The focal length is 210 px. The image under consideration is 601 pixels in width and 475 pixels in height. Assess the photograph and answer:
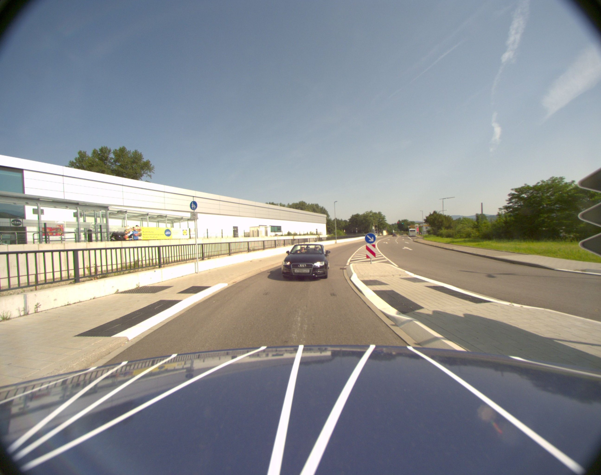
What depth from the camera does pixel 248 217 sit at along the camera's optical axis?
39.0 meters

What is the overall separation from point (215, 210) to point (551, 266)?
34.3 meters

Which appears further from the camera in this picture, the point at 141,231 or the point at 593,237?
the point at 141,231

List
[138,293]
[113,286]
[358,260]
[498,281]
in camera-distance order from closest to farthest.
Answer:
[113,286], [138,293], [498,281], [358,260]

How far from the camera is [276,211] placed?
4637cm

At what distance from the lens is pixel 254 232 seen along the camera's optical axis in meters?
33.1

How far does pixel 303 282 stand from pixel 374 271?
3704 mm

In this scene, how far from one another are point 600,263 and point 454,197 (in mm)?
64830

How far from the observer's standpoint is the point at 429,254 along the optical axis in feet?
63.4

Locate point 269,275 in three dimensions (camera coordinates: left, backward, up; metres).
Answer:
(1.52, -9.81, -1.64)

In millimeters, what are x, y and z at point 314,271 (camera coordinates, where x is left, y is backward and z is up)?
(-507, -8063, -1200)

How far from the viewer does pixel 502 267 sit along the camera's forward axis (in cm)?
1181

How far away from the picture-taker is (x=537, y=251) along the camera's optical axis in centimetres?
1518

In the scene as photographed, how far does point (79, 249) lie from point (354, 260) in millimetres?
17336

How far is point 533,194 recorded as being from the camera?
78.7 ft

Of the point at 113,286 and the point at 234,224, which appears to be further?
the point at 234,224

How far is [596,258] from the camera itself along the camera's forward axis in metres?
2.94

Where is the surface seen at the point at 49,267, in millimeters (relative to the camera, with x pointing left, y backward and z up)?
(13440, -11273, -1463)

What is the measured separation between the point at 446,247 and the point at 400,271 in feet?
58.5

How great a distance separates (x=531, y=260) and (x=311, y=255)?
13.3 metres

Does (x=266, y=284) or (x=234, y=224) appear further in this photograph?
(x=234, y=224)

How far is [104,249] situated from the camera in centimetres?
1376

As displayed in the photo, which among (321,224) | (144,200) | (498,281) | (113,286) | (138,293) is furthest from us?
(321,224)
